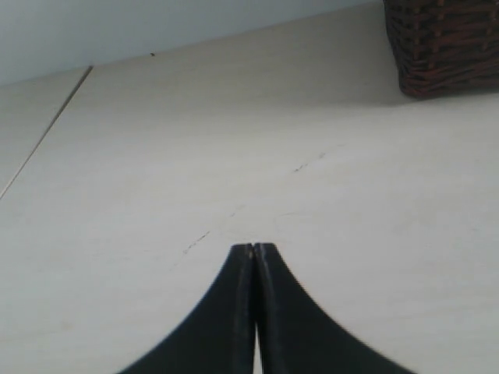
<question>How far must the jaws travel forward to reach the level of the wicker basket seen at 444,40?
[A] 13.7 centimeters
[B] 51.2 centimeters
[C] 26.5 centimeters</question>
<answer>C</answer>
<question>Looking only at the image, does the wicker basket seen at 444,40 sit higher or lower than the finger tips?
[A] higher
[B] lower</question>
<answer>A</answer>
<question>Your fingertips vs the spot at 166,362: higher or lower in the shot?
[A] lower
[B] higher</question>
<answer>B</answer>
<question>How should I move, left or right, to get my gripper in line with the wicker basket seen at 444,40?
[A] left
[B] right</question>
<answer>B</answer>
